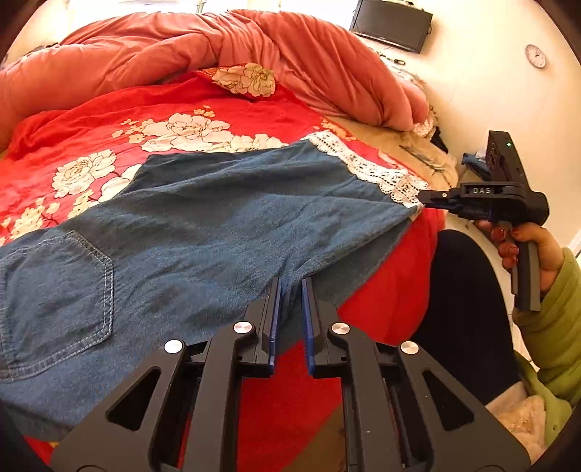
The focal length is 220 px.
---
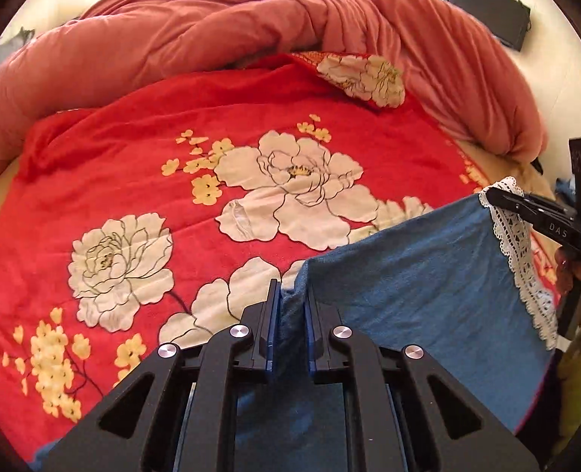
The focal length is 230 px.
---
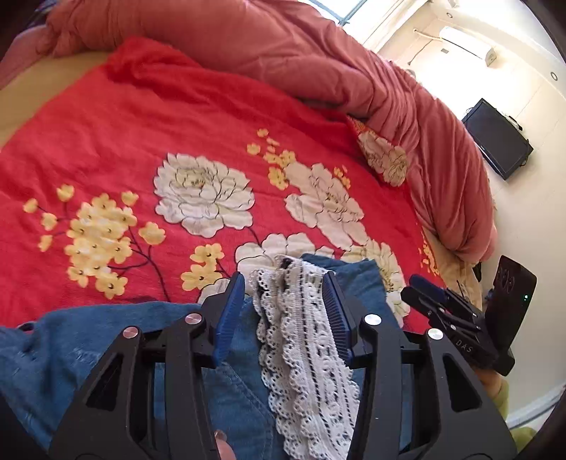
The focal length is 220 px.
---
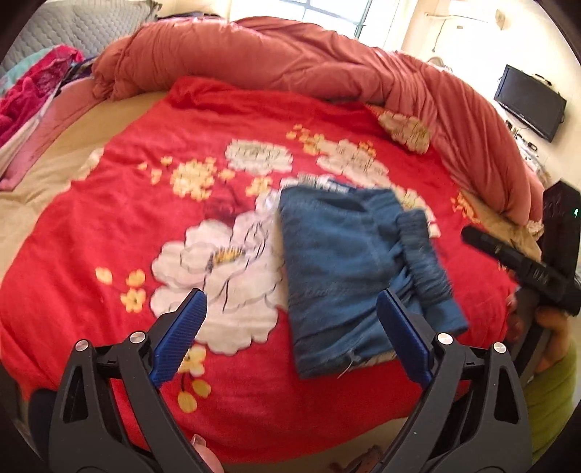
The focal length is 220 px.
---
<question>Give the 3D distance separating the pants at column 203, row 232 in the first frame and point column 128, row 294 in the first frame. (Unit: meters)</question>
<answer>Around 0.072 meters, point to point.</answer>
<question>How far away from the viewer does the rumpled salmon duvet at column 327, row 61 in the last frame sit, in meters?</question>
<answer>I'd say 0.521 meters.</answer>
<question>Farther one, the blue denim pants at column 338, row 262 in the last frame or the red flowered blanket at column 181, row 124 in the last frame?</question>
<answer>I think the red flowered blanket.</answer>
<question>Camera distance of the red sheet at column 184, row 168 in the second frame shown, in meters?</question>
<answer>It's 0.221 meters away.</answer>
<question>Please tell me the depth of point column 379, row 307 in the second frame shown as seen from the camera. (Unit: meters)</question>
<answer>Looks like 0.147 meters.</answer>
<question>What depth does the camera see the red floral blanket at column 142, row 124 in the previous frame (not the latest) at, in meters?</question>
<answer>Somewhere near 0.211 meters.</answer>
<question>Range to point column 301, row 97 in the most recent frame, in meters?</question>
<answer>That's 0.511 meters.</answer>
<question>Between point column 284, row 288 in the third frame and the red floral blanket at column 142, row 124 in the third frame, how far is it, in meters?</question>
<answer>Straight line: 0.255 meters.</answer>
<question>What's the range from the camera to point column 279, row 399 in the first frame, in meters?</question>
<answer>0.103 meters, roughly.</answer>
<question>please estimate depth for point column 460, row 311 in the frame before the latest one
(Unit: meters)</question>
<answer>Approximately 0.187 meters.</answer>
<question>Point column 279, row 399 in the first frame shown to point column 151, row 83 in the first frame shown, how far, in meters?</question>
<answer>~0.648 meters</answer>
